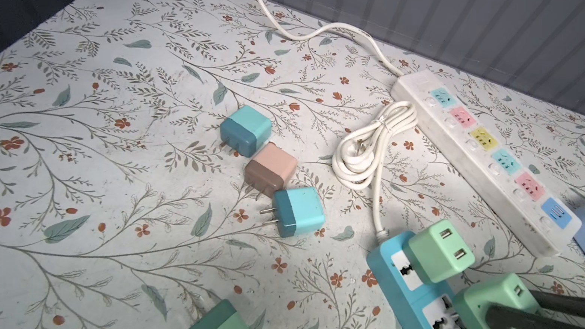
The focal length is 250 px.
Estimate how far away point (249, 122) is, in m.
0.285
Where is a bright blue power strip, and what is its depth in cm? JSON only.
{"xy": [413, 304], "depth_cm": 22.5}
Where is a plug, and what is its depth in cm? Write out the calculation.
Location: (438, 252)
Endpoints: (403, 274), (462, 239)
Span in pixels = √((462 − 403)² + (274 − 239)²) = 69 px
Real span ≈ 5.9 cm
Depth = focal length × real span ÷ span in pixels = 250 × 5.9 ÷ 69 = 21.4 cm
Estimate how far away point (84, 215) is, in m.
0.227
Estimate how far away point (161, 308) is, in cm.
20.7
